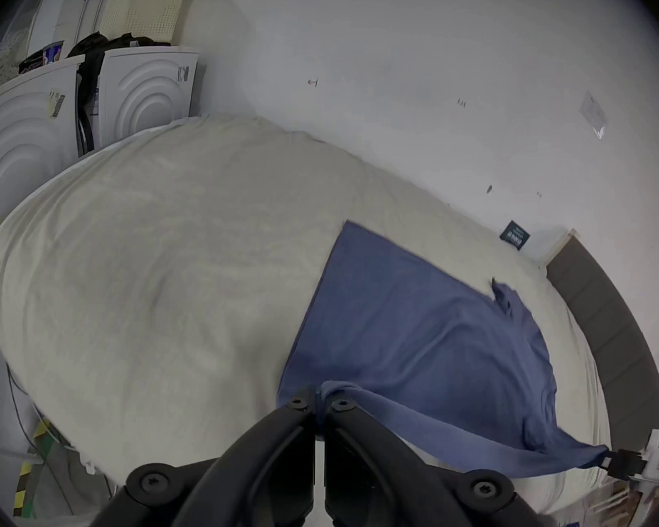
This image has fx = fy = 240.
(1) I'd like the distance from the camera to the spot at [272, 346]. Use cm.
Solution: 25.8 centimetres or so.
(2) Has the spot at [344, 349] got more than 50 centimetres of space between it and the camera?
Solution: Nope
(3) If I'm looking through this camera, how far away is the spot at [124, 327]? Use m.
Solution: It's 0.200 metres away.
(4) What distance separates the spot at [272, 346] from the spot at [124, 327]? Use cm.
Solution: roughly 18.4 centimetres
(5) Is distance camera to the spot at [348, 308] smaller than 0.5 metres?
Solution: Yep
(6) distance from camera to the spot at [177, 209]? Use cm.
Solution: Close to 35.9 centimetres.
